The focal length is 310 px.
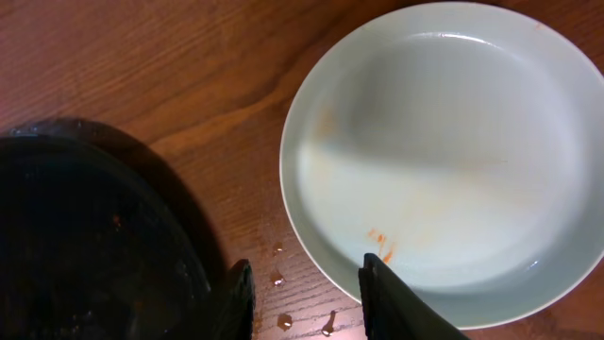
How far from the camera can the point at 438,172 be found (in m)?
0.197

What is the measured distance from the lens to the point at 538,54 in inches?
7.26

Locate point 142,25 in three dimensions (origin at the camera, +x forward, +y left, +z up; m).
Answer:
(0.255, 0.131, 0.120)

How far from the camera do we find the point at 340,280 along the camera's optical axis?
0.186 meters

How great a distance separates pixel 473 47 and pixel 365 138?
8.9 cm

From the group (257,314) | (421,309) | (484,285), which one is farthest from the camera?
(257,314)

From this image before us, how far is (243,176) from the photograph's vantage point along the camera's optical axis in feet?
0.752

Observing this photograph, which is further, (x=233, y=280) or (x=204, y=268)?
(x=204, y=268)

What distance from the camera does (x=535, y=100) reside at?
187 millimetres

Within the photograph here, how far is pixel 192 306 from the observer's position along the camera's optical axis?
9.00 inches

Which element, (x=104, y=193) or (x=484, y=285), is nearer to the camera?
(x=484, y=285)

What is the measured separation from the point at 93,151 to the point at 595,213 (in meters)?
0.346

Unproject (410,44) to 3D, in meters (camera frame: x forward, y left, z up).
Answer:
(0.203, -0.074, 0.082)

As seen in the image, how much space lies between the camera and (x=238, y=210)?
0.229 metres

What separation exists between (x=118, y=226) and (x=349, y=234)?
0.606ft

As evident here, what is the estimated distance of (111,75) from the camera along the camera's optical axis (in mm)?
259

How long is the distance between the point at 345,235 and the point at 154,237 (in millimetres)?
149
